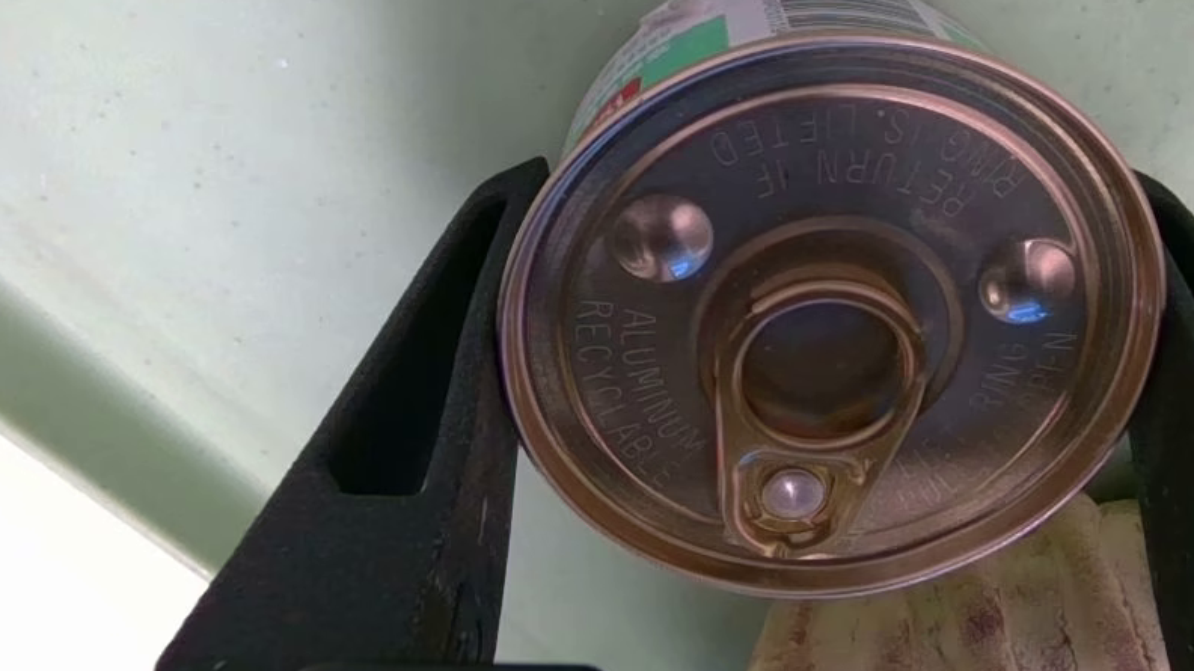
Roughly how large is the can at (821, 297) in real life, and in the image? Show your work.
Physical size ≈ 6.5 cm
Endpoints: (558, 165), (1115, 444)
Size in the image = √((1115 − 558)² + (444 − 165)²) = 623 px
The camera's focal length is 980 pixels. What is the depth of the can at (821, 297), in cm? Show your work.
Depth = focal length × physical size ÷ size in the image = 980 × 6.5 ÷ 623 = 10.2 cm
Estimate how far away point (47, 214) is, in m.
0.13
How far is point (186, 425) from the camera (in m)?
0.14
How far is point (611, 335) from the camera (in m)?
0.10
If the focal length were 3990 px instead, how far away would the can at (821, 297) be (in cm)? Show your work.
Depth = focal length × physical size ÷ size in the image = 3990 × 6.5 ÷ 623 = 41.6 cm
